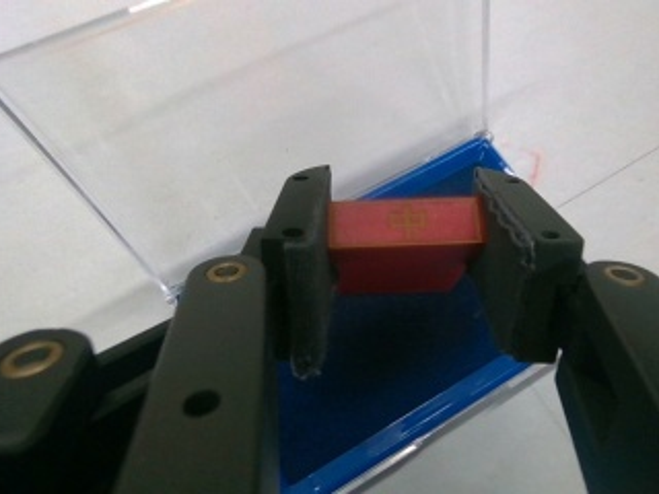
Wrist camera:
The small blue-lined case @ 402,357 lies at a distance from the red block @ 402,233 of about 60 mm.
The camera is separated from the red block @ 402,233 by 102 mm.
The direct distance between the surface at 583,367 and the surface at 303,340 works out to 51 mm.
